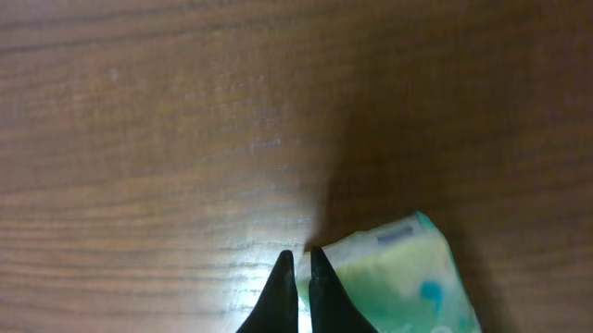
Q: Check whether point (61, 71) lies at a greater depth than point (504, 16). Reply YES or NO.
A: YES
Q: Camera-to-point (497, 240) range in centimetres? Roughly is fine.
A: 11cm
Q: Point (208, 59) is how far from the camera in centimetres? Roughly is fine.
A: 12cm
